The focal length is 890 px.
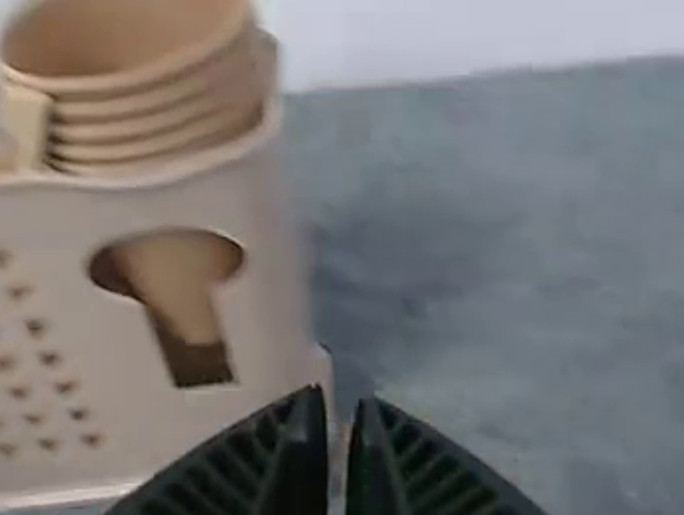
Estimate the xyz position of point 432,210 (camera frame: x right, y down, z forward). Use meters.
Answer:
(0.045, -0.024, 0.442)

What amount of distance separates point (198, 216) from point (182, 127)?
2.8 cm

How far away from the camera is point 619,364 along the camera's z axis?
0.358m

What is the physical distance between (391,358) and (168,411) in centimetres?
9.6

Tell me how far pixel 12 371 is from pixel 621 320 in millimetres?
239

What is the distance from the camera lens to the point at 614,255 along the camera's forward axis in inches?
15.85

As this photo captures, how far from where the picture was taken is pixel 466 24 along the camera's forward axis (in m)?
0.546

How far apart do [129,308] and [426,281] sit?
6.15 inches

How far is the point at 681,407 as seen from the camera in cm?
34.0

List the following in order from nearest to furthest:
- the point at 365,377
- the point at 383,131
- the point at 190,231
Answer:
the point at 190,231 < the point at 365,377 < the point at 383,131

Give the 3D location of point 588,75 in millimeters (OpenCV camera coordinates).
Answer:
(144, -106, 509)

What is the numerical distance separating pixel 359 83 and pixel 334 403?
0.268 metres

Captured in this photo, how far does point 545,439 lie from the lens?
0.339 metres

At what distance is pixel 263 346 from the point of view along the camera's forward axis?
316 mm

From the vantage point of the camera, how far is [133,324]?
30.1 centimetres

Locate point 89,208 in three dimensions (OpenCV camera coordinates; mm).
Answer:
(-71, -14, 254)

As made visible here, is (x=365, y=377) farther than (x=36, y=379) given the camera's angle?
Yes

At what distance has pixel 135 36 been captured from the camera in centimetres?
29.2

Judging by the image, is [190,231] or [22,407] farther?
[22,407]

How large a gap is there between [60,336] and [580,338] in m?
0.206

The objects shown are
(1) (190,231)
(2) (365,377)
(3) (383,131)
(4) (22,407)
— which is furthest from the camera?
(3) (383,131)

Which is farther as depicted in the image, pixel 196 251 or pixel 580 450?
pixel 580 450

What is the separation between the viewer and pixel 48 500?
0.350 metres
